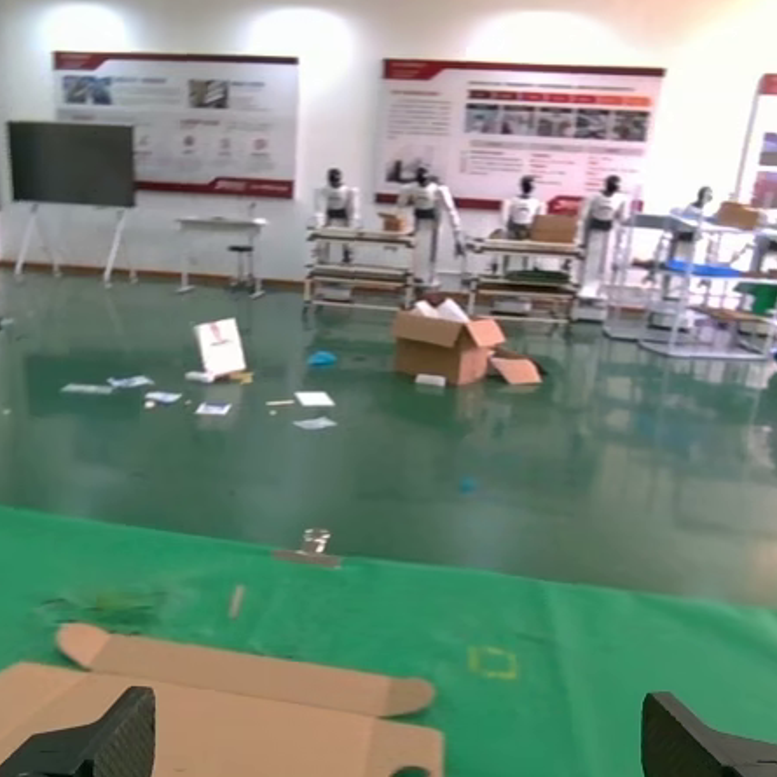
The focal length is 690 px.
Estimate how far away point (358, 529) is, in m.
2.539
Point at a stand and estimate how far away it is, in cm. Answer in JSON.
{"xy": [68, 166], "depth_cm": 695.0}
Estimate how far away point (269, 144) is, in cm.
690.7
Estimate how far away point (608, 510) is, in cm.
289.4
